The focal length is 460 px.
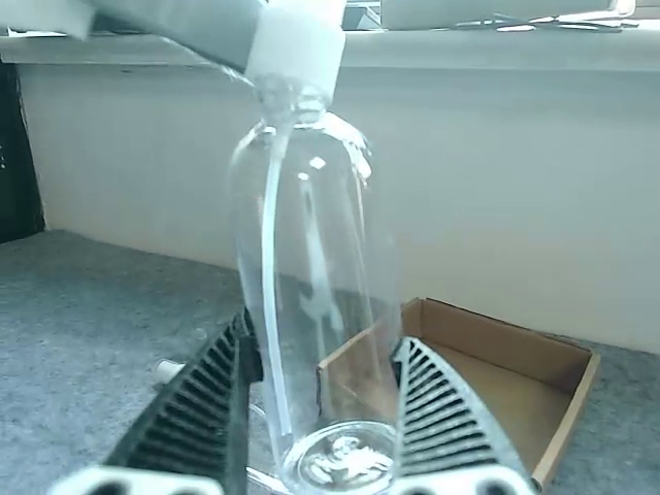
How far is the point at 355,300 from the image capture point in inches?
5.34

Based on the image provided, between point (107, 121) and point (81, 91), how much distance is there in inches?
2.11

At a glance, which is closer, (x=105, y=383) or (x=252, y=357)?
(x=252, y=357)

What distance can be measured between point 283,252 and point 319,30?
0.212 feet

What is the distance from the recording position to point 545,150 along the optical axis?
409 millimetres

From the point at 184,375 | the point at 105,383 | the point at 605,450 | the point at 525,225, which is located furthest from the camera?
the point at 525,225

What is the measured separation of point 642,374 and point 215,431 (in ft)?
1.353

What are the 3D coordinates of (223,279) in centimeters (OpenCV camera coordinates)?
(-14.5, 3.9, 57.0)

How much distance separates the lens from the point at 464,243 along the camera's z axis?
1.534ft

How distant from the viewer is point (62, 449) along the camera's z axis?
0.306 metres

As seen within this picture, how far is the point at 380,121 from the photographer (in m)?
0.462

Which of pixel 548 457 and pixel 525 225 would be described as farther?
pixel 525 225

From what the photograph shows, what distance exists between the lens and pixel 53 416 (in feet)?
1.100

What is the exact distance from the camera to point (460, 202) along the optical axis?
0.456 meters

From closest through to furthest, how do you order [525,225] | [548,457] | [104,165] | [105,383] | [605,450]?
[548,457], [605,450], [105,383], [525,225], [104,165]

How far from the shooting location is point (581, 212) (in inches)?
16.31

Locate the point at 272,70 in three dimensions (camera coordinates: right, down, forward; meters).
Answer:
(-0.019, -0.050, 0.131)

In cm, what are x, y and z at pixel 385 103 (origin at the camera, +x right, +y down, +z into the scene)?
(4.2, -14.1, 45.4)

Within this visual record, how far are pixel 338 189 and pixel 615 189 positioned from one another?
0.352m

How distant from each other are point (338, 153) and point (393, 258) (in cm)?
37.8

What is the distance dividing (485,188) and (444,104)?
8.7cm

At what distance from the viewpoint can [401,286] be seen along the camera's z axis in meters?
0.514

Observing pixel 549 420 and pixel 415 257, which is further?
pixel 415 257
